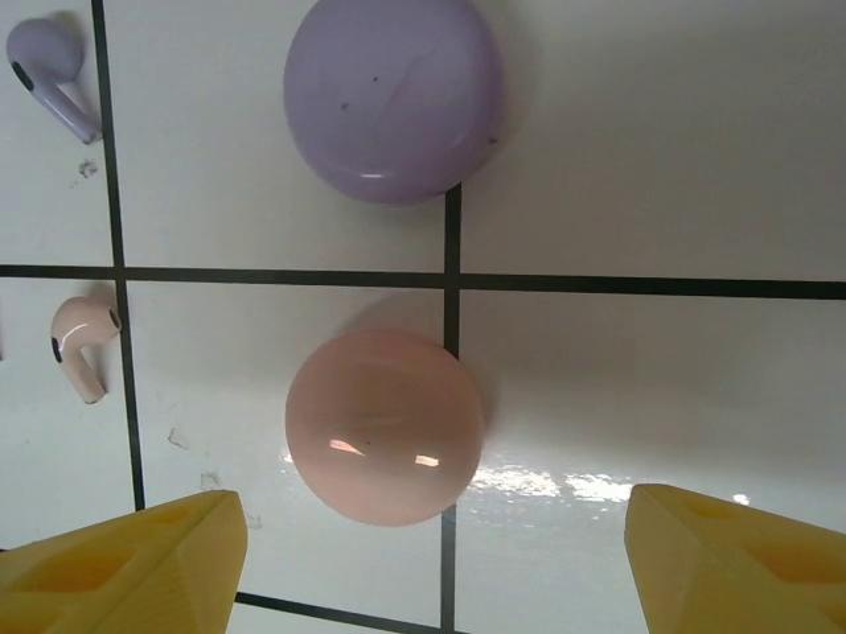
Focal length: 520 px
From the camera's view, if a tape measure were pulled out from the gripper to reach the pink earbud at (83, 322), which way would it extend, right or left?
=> left
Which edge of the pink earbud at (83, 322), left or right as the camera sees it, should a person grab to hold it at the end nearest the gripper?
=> right
